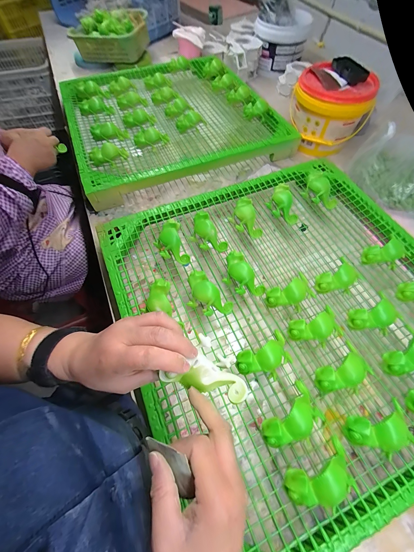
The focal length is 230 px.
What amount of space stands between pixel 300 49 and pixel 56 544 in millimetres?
1383

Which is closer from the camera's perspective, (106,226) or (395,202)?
(106,226)

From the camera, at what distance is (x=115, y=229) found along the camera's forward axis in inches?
19.90

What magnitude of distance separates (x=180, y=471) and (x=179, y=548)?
1.63 inches

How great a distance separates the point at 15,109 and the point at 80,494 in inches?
64.62

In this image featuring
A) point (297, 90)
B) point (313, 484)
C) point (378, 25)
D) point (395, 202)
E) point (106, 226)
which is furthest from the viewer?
point (378, 25)

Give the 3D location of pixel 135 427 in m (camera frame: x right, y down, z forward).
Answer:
(-0.097, 0.205, 0.317)

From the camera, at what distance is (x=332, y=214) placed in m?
0.543

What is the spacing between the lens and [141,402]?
13.85 inches

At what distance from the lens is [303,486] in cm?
28.0

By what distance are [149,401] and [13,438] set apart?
210 millimetres

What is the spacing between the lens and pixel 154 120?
0.694 meters

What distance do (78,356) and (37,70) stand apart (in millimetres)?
1464

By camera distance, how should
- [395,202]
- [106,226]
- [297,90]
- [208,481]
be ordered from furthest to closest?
[297,90] > [395,202] > [106,226] > [208,481]

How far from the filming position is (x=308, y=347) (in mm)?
401

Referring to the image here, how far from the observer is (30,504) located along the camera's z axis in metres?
0.142

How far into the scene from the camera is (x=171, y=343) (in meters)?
0.222

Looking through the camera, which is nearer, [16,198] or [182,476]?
[182,476]

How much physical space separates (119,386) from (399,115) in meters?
1.005

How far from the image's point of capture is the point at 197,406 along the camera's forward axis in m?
0.235

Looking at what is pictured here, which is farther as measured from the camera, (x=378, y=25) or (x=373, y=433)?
(x=378, y=25)

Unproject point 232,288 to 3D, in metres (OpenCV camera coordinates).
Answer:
(0.050, 0.024, 0.456)

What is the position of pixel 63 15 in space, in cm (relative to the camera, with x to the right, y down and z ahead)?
(-79.1, -143.8, 129.6)
